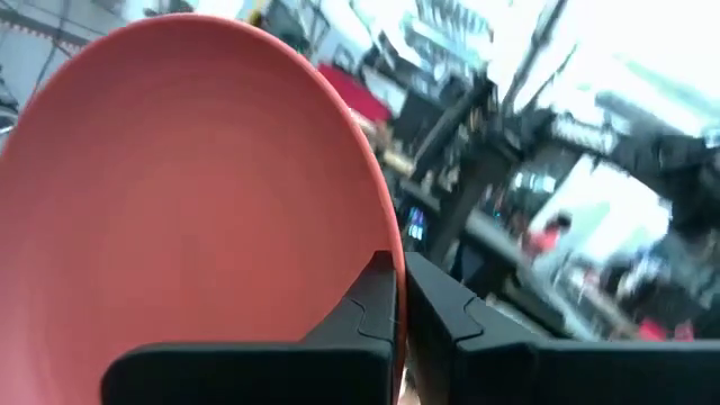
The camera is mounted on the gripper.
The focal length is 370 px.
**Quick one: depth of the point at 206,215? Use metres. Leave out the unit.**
0.154

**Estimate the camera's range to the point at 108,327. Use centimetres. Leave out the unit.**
15.2

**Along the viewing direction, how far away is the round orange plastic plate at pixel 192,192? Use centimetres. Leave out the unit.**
15.5

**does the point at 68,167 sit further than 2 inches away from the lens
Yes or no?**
yes

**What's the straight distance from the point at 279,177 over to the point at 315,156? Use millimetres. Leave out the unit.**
20

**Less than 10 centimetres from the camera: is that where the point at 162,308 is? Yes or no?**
no

